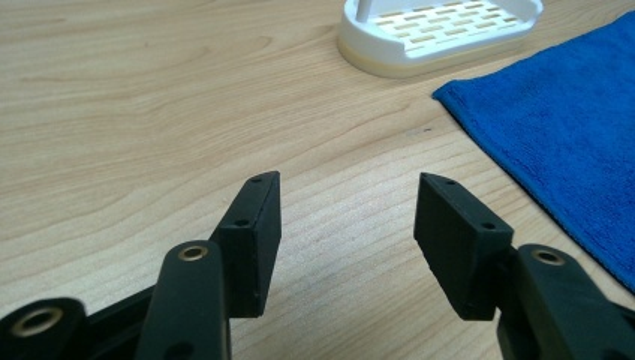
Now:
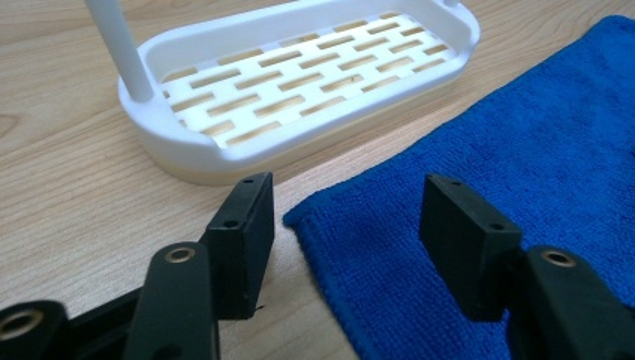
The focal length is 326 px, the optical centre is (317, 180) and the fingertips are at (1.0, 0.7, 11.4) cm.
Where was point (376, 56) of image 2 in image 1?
[473, 20]
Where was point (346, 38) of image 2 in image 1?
[452, 10]
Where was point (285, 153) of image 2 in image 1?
[432, 62]
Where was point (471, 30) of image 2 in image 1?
[536, 5]
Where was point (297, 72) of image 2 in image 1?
[427, 24]
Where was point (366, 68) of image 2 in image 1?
[468, 25]
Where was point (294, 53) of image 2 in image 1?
[422, 15]
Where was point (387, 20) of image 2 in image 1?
[475, 2]
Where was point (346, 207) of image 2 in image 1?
[469, 90]
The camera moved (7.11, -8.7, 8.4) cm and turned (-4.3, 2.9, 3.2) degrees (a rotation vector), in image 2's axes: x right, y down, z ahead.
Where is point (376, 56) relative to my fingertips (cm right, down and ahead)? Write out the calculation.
In image 1: (473, 20)
Lens distortion: small
Without the rotation = (473, 20) rotated by (4.3, -2.9, -3.2) degrees = (449, -16)
Parallax in x = 449 - 376 = 73 px
Pixels from centre = 449 - 317 = 132 px
Depth = (focal length * move right - pixels from centre * move ahead) / parallax = (326 * 7.11 - 132 * 8.4) / 73 = (2317.86 - 1108.8) / 73 = 1209.06 / 73 = 16.6 cm
Right of the camera = (x - centre x) * depth / focal length = (376 - 317) * 16.6 / 326 = 3.0 cm
Down from the camera = (y - centre y) * depth / focal length = (56 - 180) * 16.6 / 326 = -6.3 cm
Offset = (right, down, depth) - fingertips = (3.0, -6.3, 16.6) - (1.0, 0.7, 11.4) = (2.0, -7.0, 5.2) cm
Would closing now pinch that exact spot? no
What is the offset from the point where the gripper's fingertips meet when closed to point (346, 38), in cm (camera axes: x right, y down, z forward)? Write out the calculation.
In image 1: (452, 10)
Lens distortion: small
Without the rotation = (452, 10) rotated by (4.3, -2.9, -3.2) degrees = (428, -26)
Parallax in x = 428 - 346 = 82 px
Pixels from centre = 428 - 317 = 111 px
Depth = (focal length * move right - pixels from centre * move ahead) / parallax = (326 * 7.11 - 111 * 8.4) / 82 = (2317.86 - 932.4) / 82 = 1385.46 / 82 = 16.9 cm
Right of the camera = (x - centre x) * depth / focal length = (346 - 317) * 16.9 / 326 = 1.5 cm
Down from the camera = (y - centre y) * depth / focal length = (38 - 180) * 16.9 / 326 = -7.4 cm
Offset = (right, down, depth) - fingertips = (1.5, -7.4, 16.9) - (1.0, 0.7, 11.4) = (0.5, -8.1, 5.5) cm
Would closing now pinch that exact spot? no
